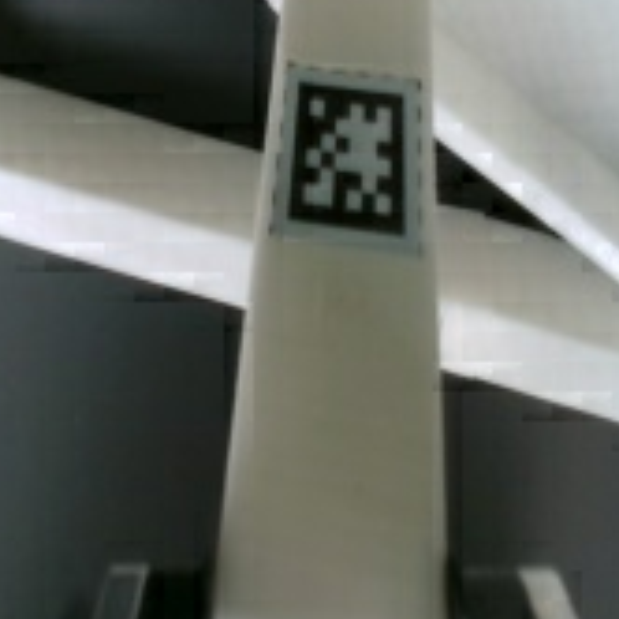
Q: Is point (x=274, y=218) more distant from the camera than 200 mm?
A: no
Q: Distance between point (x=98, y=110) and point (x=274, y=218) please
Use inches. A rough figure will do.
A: 6 in
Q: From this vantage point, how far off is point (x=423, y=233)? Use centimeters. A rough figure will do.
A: 9 cm
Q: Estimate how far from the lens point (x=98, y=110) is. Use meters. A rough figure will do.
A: 0.22 m
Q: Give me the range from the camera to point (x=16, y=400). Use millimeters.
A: 325 mm
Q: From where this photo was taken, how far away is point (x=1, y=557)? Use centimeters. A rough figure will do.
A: 41 cm
